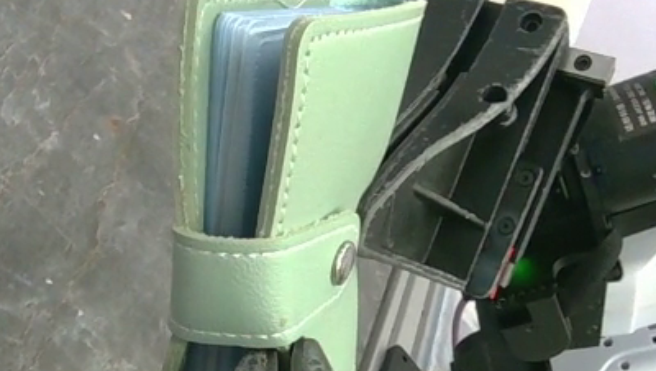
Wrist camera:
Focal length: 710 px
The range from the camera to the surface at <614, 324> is 38 cm.
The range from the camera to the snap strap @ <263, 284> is 13 cm.
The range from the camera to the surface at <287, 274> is 13 cm.
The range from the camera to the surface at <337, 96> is 13 cm.
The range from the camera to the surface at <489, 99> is 24 cm.
